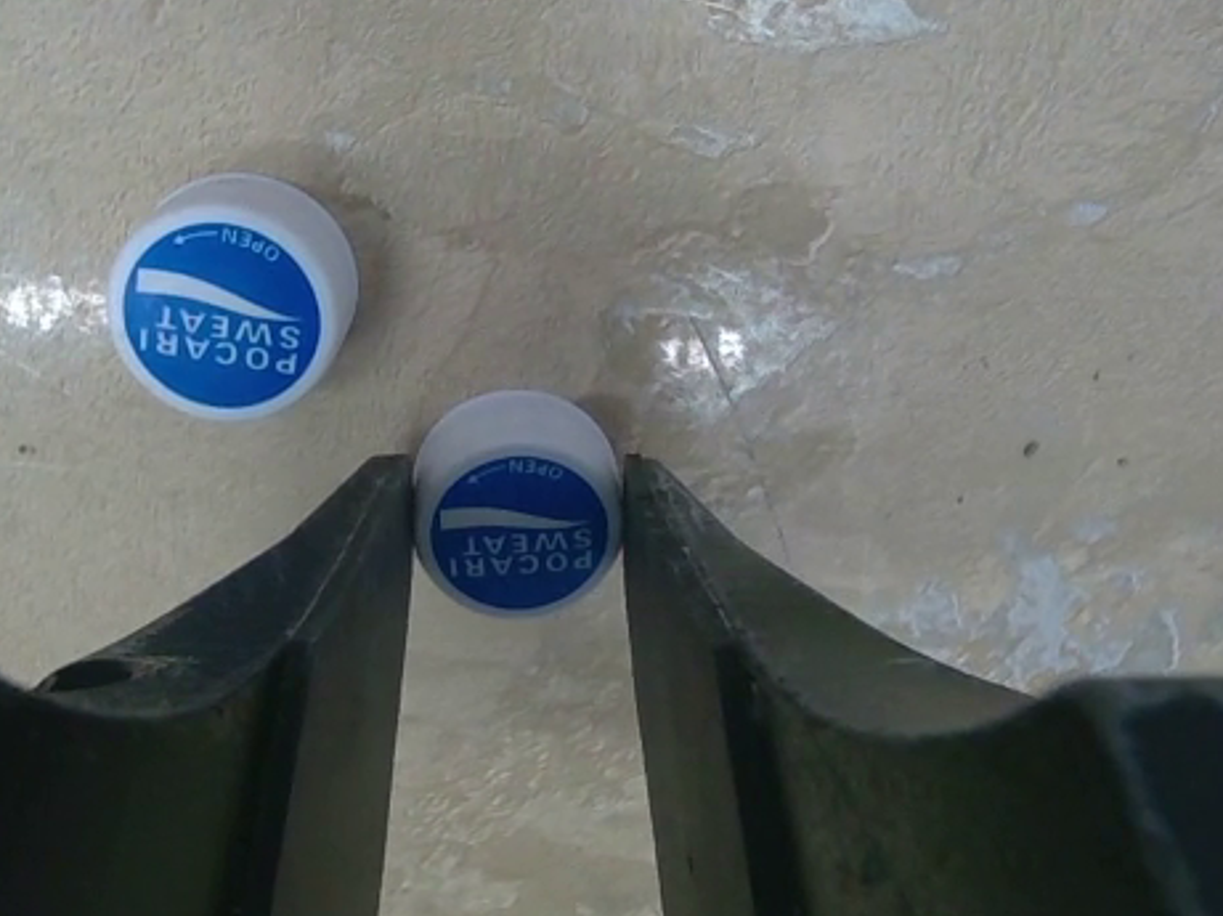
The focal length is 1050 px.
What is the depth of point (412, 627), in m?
0.17
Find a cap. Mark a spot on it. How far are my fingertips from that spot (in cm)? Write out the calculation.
Where the fingertips would meet: at (517, 479), depth ~ 14.9 cm
Cap: at (232, 296), depth ~ 12.8 cm
Forward = object depth - fingertip depth = 12.8 - 14.9 = -2.1 cm
Right of the fingertips ~ -3.5 cm
Down from the fingertips ~ -2.5 cm
Straight-line distance = sqrt(forward**2 + right**2 + down**2) = sqrt((-2.1)**2 + (-3.5)**2 + (-2.5)**2) = 4.8 cm
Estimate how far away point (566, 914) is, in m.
0.19
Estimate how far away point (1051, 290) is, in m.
0.15
